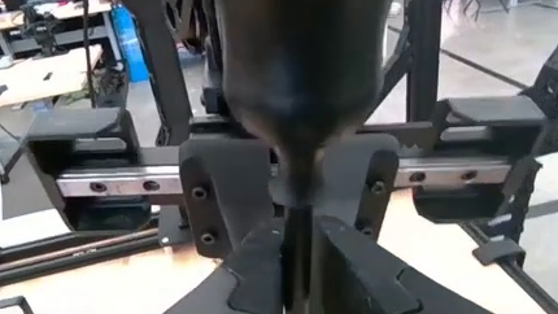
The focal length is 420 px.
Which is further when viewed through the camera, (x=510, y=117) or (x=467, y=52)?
(x=467, y=52)

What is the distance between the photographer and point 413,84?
1.986 ft

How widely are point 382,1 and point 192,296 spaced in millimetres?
60

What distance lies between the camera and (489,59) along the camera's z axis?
3477 mm

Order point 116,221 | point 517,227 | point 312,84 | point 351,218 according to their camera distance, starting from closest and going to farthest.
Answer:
point 312,84
point 351,218
point 116,221
point 517,227

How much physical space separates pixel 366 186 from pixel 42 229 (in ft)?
2.285

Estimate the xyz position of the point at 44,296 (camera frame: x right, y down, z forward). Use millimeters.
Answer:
(-324, 193, 564)

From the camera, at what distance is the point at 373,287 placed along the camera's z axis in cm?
6.8

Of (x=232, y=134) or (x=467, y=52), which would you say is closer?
(x=232, y=134)

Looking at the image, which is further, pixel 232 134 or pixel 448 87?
pixel 448 87

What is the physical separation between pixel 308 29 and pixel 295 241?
1.89 inches

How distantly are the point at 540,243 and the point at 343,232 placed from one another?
187.3 centimetres

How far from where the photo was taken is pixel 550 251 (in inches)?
63.23

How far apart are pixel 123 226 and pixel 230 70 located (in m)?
0.114

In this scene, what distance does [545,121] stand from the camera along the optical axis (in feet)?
0.495

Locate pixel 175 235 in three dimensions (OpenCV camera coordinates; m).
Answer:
(-0.153, 0.116, 0.614)

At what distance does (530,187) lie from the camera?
73.6cm

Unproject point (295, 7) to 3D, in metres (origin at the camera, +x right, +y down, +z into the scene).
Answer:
(0.003, -0.025, 0.072)

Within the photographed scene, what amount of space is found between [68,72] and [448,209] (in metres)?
1.994

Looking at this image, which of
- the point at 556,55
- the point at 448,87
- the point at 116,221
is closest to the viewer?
the point at 116,221

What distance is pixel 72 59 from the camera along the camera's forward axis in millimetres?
2032

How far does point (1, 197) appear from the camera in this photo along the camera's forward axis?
242.8cm

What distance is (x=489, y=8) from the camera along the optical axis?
15.863ft
